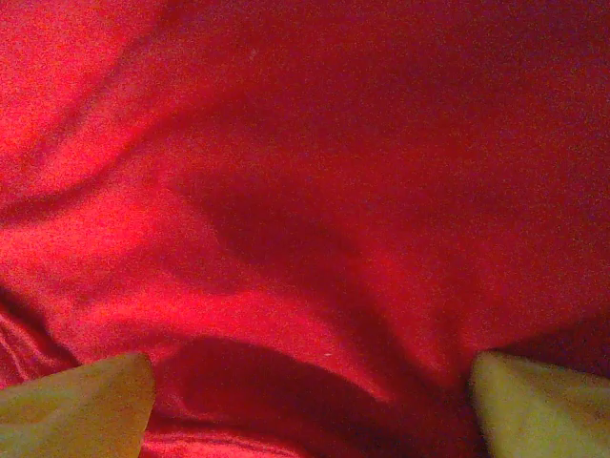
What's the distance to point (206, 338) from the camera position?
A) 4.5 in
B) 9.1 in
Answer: A
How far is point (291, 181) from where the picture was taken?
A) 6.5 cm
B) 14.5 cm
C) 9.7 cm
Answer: C
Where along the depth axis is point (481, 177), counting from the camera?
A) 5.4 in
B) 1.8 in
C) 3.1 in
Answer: C
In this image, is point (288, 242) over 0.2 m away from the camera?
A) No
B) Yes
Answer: A
